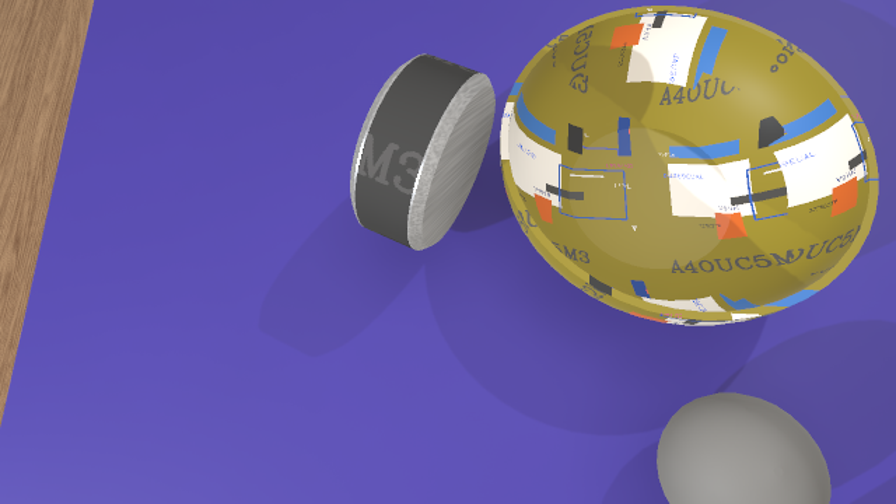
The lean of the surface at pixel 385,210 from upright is 22 deg.
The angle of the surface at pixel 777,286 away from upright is 29 deg.
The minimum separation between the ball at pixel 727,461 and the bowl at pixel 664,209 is 3 centimeters.
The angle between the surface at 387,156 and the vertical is 53 deg.
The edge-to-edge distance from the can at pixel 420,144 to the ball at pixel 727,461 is 13 centimeters.
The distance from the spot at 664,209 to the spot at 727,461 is 13 centimeters.
